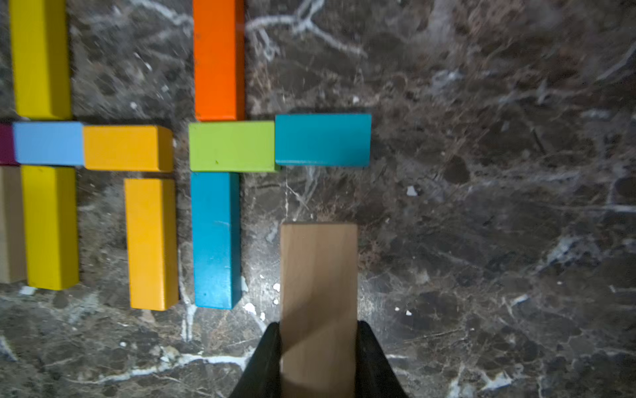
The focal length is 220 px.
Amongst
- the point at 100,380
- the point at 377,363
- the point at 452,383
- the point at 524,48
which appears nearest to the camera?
the point at 377,363

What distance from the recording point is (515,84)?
0.450 feet

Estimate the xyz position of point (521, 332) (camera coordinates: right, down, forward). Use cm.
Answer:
(13.7, 7.9, 14.8)

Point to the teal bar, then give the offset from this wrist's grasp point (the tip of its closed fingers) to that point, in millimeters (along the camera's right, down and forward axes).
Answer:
(323, 139), offset (5, -89, 46)

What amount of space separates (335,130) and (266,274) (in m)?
0.108

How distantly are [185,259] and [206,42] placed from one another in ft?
0.476

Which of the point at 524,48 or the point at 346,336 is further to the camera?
the point at 524,48

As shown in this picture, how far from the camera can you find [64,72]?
0.171 metres

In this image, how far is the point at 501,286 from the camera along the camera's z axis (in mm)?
147

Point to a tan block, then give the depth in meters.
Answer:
(318, 272), 0.084 meters

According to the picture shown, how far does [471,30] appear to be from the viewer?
0.453 feet

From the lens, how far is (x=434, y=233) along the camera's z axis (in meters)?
0.150

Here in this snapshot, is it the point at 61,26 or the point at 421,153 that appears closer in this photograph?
the point at 421,153

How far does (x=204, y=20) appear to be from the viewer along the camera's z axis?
5.69 inches

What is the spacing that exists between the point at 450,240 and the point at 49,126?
29.6cm

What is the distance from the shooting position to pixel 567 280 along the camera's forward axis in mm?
142

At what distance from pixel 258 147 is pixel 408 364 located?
0.176 m

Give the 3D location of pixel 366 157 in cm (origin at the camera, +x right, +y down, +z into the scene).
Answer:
(3.2, -2.7, 13.8)

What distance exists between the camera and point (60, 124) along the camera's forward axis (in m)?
0.163
